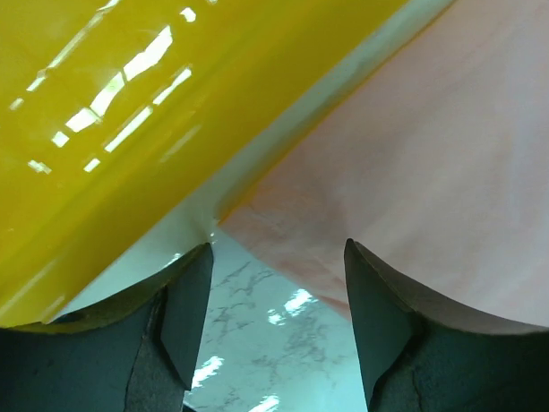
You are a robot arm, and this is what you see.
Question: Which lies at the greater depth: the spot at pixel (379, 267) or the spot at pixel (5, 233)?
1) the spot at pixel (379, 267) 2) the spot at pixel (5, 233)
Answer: 2

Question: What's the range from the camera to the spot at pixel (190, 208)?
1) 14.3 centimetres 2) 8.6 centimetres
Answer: 1

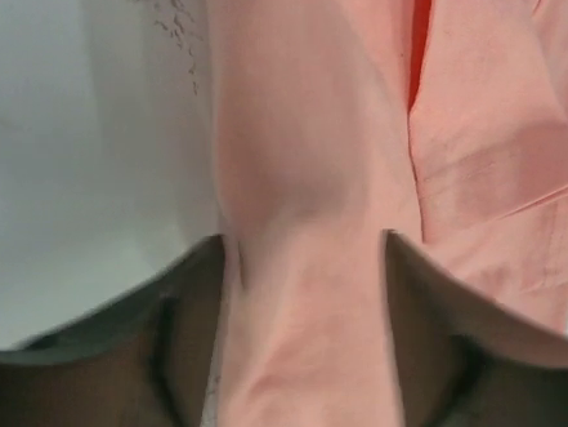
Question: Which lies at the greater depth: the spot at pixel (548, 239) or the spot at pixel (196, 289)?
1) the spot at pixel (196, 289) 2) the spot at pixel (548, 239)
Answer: 2

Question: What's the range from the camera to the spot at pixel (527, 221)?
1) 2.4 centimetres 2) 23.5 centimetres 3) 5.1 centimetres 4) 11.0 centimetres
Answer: 2

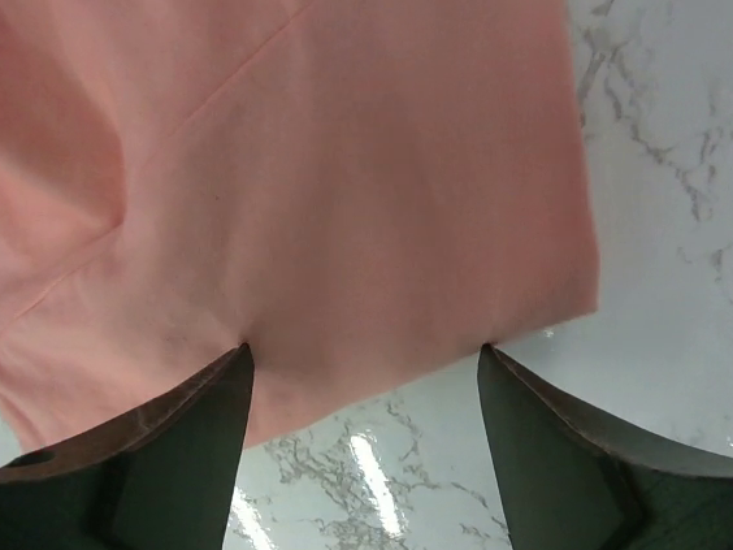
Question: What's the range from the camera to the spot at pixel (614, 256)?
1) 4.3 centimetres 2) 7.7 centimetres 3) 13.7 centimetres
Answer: 3

